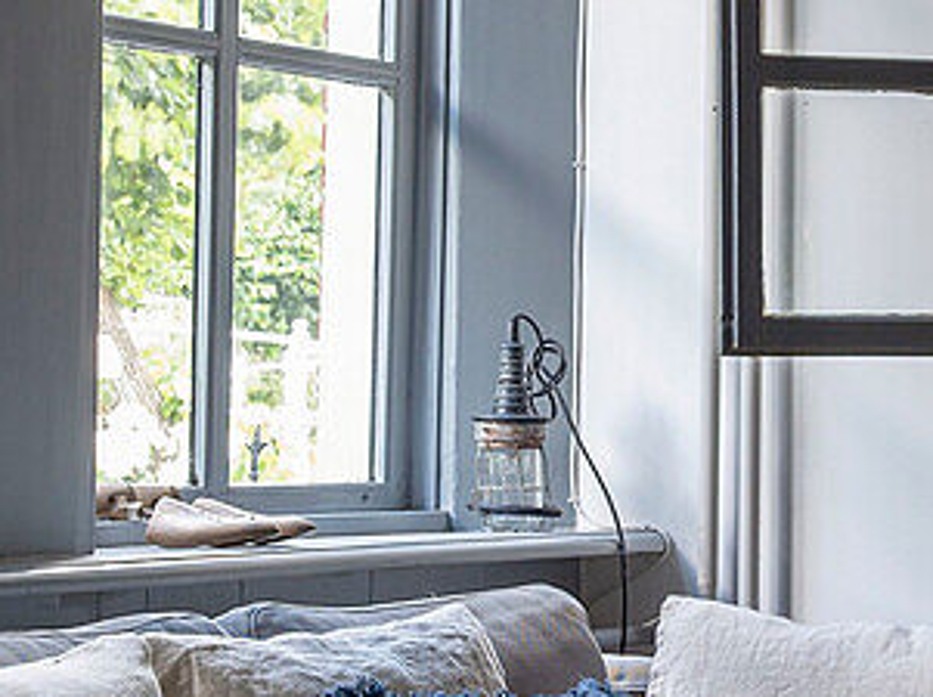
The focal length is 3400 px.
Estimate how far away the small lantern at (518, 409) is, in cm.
548.8
